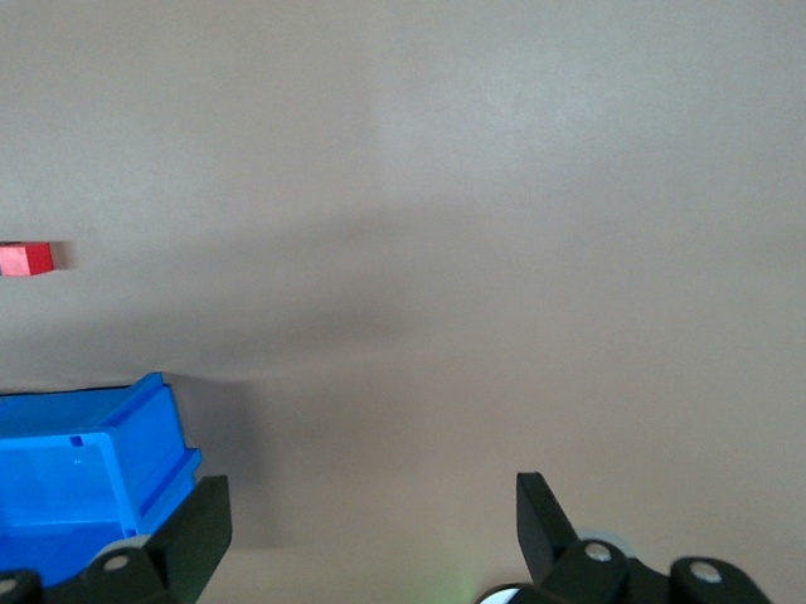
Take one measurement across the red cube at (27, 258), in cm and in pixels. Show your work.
Physical size ~ 3.8 cm
Edges: (27, 243), (27, 276)
Size in the image = 276 - 243 = 33 px
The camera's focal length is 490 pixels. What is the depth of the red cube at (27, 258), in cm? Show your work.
Depth = focal length * physical size / size in the image = 490 * 3.8 / 33 = 56.4 cm
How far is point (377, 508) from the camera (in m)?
0.669
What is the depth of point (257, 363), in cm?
61.6
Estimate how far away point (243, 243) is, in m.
0.573
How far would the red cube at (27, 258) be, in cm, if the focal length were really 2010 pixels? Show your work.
Depth = focal length * physical size / size in the image = 2010 * 3.8 / 33 = 231.5 cm
